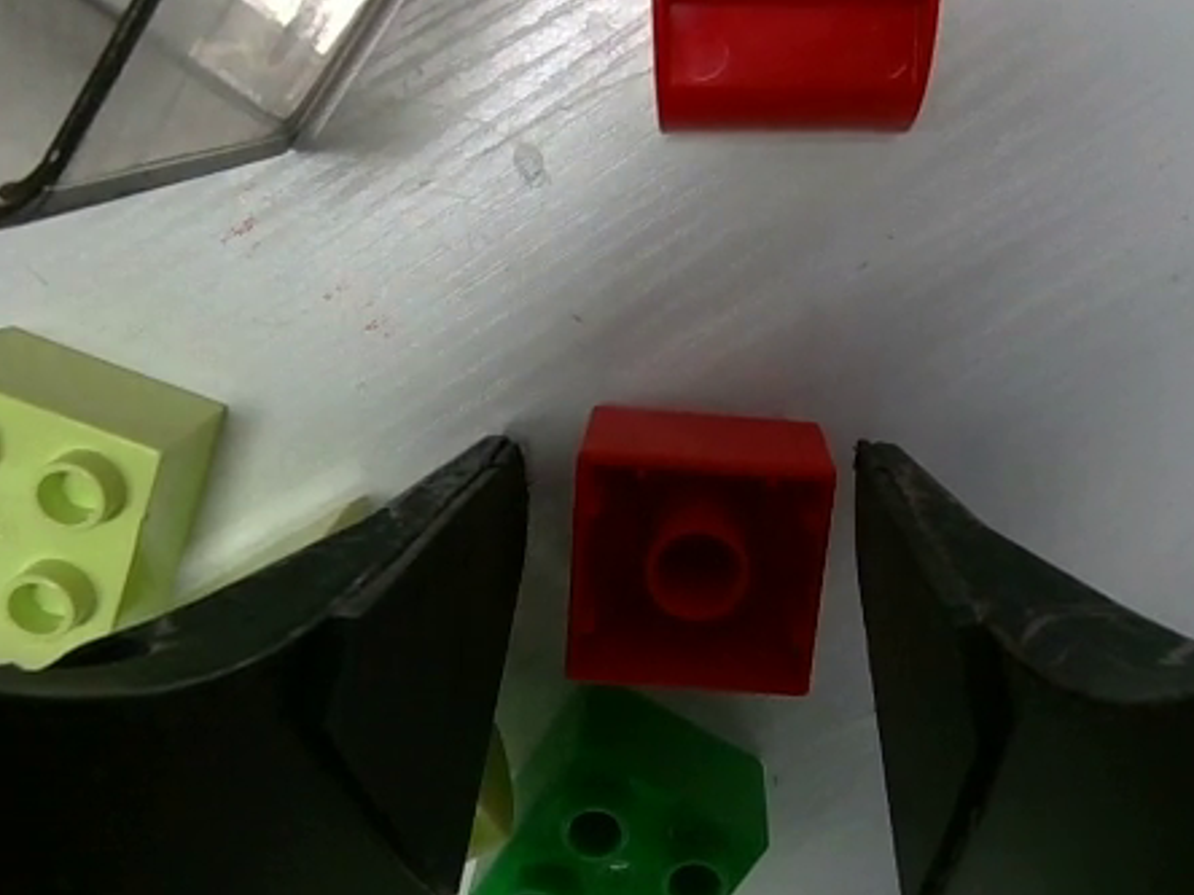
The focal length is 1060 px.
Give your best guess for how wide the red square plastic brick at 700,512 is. It's about 3.2 centimetres across.
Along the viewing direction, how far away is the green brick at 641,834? Approximately 14.4 centimetres.
